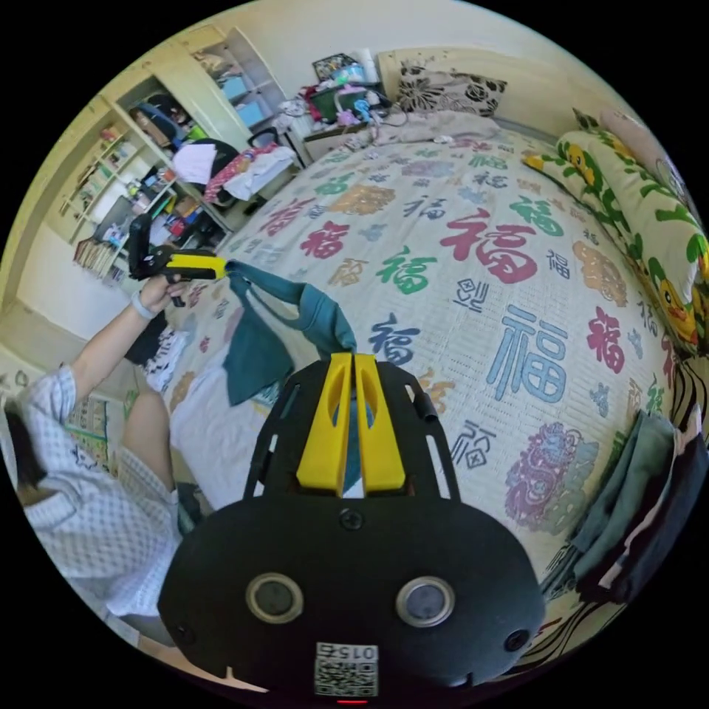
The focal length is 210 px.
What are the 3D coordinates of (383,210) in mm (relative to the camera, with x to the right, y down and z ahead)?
(79, -433, 508)

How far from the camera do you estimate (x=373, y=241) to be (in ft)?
1.54

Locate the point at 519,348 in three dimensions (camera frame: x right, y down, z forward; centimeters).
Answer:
(28.7, -2.0, 29.7)

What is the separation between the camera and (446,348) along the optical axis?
0.34m

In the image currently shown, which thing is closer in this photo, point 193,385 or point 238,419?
point 238,419

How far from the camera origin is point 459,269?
0.38 metres

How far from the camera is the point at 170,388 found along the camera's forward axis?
1.836 ft

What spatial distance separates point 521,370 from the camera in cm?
28.6

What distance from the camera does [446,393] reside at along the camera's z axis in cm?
31.5

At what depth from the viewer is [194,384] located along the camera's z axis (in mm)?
515

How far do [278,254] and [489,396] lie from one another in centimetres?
66.4

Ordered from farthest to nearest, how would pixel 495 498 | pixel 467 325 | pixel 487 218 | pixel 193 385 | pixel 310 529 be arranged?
pixel 193 385 → pixel 487 218 → pixel 467 325 → pixel 495 498 → pixel 310 529

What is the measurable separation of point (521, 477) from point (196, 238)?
3.28 metres

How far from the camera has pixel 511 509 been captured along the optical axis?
22.0 cm

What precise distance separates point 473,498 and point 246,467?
1.438 feet

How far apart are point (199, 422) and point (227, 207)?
2.67 m

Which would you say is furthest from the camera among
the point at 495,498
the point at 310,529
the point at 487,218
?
the point at 487,218

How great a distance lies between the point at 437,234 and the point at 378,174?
45.5 centimetres

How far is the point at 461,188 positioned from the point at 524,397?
0.62 metres

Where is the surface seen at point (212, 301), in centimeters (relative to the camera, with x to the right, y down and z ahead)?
(-51.5, -20.7, 62.2)

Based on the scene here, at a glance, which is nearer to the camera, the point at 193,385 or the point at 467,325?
the point at 467,325

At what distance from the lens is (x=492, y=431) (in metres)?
0.27
